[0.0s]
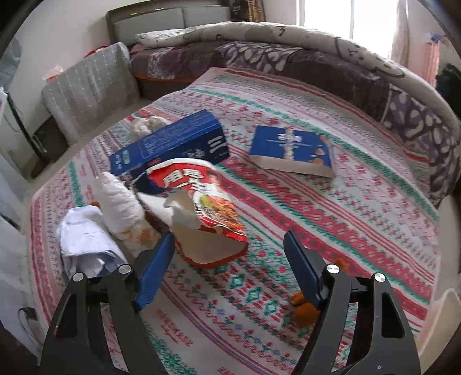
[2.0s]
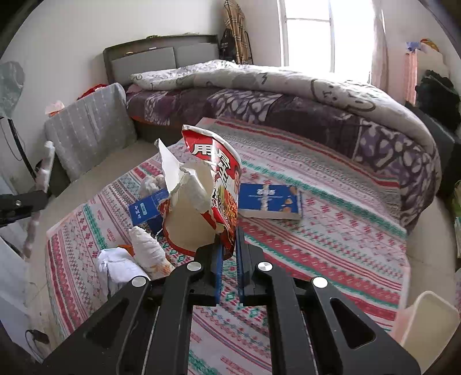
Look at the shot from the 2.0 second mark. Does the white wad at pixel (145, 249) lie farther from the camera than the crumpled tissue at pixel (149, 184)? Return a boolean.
false

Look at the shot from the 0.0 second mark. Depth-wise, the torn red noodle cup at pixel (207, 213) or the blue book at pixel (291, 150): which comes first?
torn red noodle cup

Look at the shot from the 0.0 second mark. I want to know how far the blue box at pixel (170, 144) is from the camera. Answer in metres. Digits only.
0.187

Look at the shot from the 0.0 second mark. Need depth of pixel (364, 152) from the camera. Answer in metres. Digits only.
0.197

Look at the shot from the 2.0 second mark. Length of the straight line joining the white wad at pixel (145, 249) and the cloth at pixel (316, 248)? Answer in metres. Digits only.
0.220

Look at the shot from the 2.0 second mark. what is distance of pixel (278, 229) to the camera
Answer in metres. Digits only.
0.252

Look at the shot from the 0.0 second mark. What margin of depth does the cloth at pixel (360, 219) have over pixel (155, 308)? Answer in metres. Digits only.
0.034

